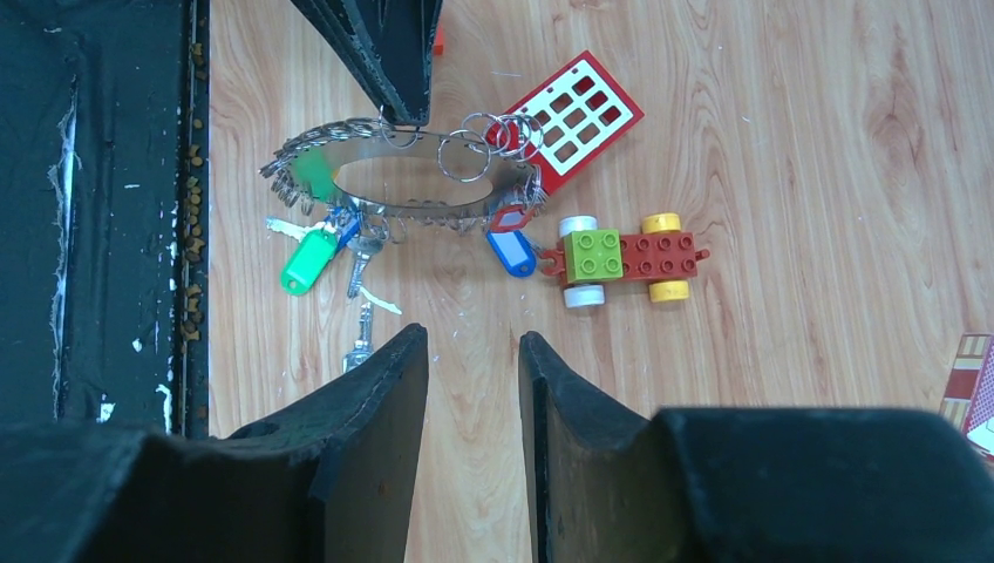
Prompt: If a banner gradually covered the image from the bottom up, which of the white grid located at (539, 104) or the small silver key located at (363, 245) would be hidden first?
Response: the small silver key

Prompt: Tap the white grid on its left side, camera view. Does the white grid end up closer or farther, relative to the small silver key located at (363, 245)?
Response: farther

